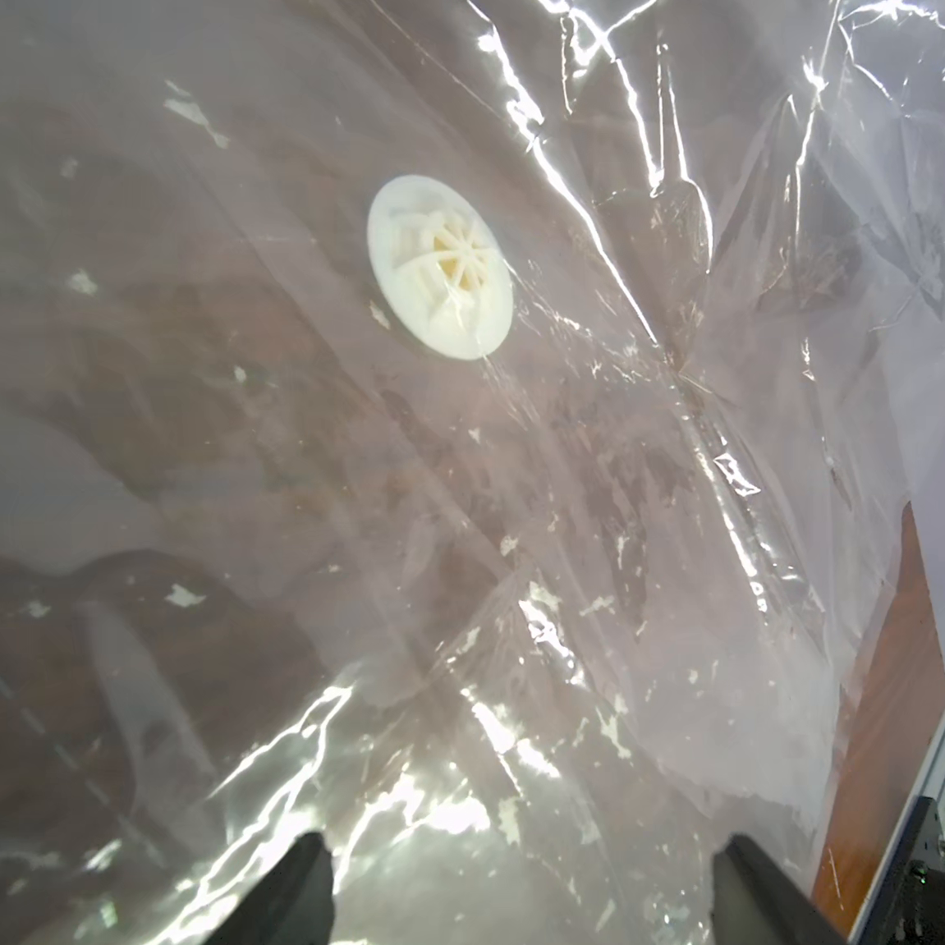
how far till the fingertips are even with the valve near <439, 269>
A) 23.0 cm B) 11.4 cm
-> B
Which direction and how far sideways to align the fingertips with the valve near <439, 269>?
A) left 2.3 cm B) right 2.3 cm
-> A
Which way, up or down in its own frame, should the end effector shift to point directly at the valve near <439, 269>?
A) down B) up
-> B
